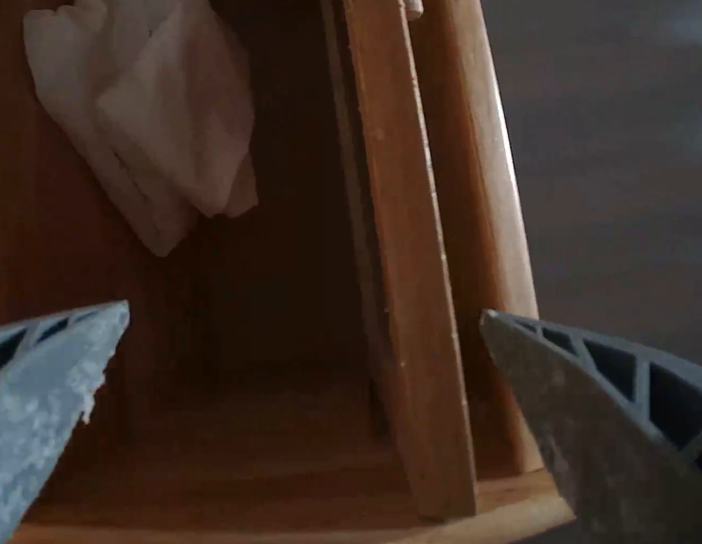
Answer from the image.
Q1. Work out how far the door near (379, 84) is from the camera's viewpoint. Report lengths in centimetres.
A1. about 16.2 cm

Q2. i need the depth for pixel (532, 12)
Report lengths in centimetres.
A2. about 102.1 cm

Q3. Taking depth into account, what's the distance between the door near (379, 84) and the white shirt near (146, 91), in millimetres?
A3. about 146 mm

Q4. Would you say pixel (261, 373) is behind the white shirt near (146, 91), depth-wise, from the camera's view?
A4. yes

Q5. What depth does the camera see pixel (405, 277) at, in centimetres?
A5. about 16.5 cm

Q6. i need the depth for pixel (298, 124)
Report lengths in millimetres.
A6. about 471 mm

